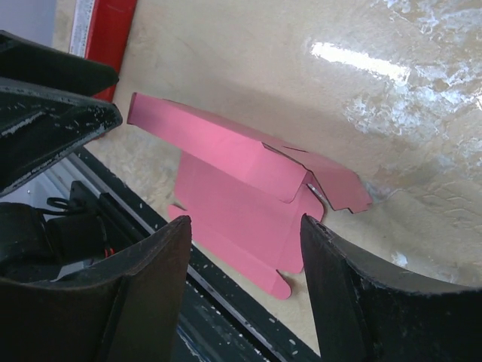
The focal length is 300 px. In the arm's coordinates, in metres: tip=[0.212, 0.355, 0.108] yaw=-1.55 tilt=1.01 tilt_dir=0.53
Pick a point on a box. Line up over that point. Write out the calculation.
Box: at (233, 173)
Going straight down, the gripper lands at: (322, 204)
Offset right in the picture ≈ -0.014 m
Offset up in the picture ≈ 0.023 m
Picture right, in the arm's axes = (cos(yaw), sin(yaw)) = (cos(-1.55), sin(-1.55)) = (0.021, -1.000)
Picture up, in the arm's axes = (-sin(yaw), cos(yaw)) = (1.000, 0.021)
Move = offset right * picture right + offset up * picture up = -0.014 * (0.021, -1.000) + 0.023 * (1.000, 0.021) = (0.023, 0.014) m
New position = tip + move = (0.212, 0.355) + (0.023, 0.014) = (0.235, 0.369) m
Distance to move = sqrt(0.023^2 + 0.014^2) = 0.027 m
Lined up already (within 0.02 m)? 0.027 >= 0.02, so no
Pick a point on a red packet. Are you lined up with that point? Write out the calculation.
Red packet: at (106, 30)
Going straight down, the gripper lands at: (322, 204)
Offset right in the picture ≈ -0.240 m
Offset up in the picture ≈ 0.184 m
Picture right, in the arm's axes = (cos(yaw), sin(yaw)) = (cos(-1.55), sin(-1.55)) = (0.021, -1.000)
Picture up, in the arm's axes = (-sin(yaw), cos(yaw)) = (1.000, 0.021)
Move = offset right * picture right + offset up * picture up = -0.240 * (0.021, -1.000) + 0.184 * (1.000, 0.021) = (0.179, 0.244) m
New position = tip + move = (0.212, 0.355) + (0.179, 0.244) = (0.391, 0.599) m
Distance to move = sqrt(0.179^2 + 0.244^2) = 0.303 m
Lined up (within 0.02 m)? 0.303 >= 0.02, so no
